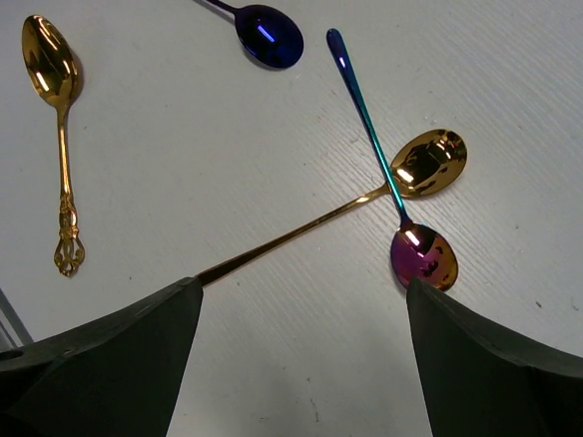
<question>Robot, how far forward along the approach axis is the thin gold spoon at [431, 162] from your fingertips? Tell me briefly.</question>
<answer>11.6 cm.</answer>
<question>What is the lateral distance, with direction, from the gripper tips to the fancy gold spoon at [52, 67]? Reply in plain English.</question>
<answer>20.5 cm to the left to line up with the fancy gold spoon at [52, 67].</answer>
<question>What's the along-axis gap between the gripper tips and the dark blue spoon at [270, 35]? Tell me briefly.</question>
<answer>22.0 cm forward.</answer>
<question>What's the camera's distance to the fancy gold spoon at [52, 67]? Tell me briefly.</question>
<answer>Maybe 30.4 cm.</answer>
<question>Check whether the end effector's approach axis comes within 5 cm of the thin gold spoon at [431, 162]. (yes/no)</question>
<answer>No</answer>
<question>Horizontal alignment with the dark blue spoon at [270, 35] requires moving which way, left or right? Tell me briefly.</question>
<answer>Left, judging by the image.</answer>
